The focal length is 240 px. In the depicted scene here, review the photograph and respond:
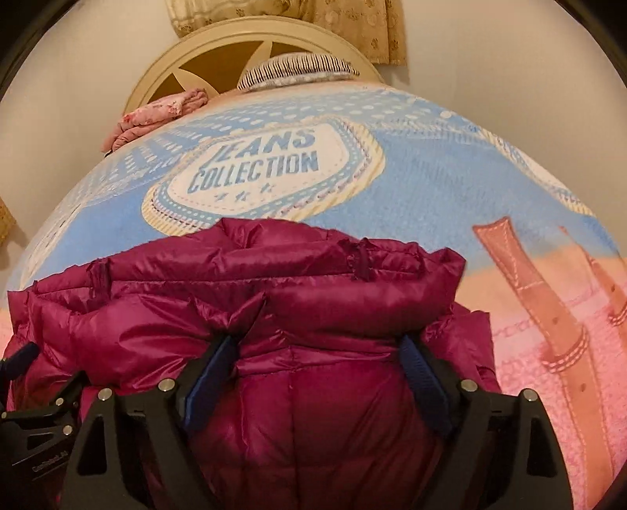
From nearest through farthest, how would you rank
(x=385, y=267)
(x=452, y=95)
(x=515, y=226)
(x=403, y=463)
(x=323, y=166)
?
1. (x=403, y=463)
2. (x=385, y=267)
3. (x=515, y=226)
4. (x=323, y=166)
5. (x=452, y=95)

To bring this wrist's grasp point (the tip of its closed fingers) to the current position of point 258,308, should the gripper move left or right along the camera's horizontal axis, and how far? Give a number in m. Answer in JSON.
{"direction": "left", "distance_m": 0.026}

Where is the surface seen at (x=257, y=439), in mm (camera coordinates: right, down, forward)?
(-23, 65, 75)

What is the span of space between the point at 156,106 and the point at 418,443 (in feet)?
4.358

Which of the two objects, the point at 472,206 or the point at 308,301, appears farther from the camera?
the point at 472,206

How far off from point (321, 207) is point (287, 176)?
7.7 cm

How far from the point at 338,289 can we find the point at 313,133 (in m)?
0.325

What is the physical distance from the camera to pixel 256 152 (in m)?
0.310

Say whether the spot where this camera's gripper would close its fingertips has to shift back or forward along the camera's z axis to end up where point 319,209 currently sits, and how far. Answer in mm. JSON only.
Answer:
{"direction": "forward", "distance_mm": 80}

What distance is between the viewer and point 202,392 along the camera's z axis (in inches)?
2.68

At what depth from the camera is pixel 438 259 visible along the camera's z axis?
10.6 centimetres

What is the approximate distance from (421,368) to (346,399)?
0.032 m

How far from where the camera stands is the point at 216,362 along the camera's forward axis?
3.28 inches

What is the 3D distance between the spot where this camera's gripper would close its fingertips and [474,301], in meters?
0.103

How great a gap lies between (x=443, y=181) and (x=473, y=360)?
0.656 feet

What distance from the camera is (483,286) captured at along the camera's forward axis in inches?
5.38

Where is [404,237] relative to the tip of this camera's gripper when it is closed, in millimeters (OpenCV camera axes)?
(66, -62, 46)

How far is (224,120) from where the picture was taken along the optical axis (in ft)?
1.700

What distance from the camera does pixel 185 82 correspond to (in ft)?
3.286

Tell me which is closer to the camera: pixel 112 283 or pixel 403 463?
pixel 403 463

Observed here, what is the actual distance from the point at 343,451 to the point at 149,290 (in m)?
0.118

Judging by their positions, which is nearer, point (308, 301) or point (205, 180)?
point (308, 301)

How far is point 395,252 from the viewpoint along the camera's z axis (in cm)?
10.6

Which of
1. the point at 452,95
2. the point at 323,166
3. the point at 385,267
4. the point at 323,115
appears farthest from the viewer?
the point at 452,95

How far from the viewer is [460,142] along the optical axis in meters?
0.300

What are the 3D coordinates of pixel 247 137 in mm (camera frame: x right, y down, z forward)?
(-123, -237, 371)

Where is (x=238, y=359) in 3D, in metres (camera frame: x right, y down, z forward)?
(-0.036, 0.041, 0.101)
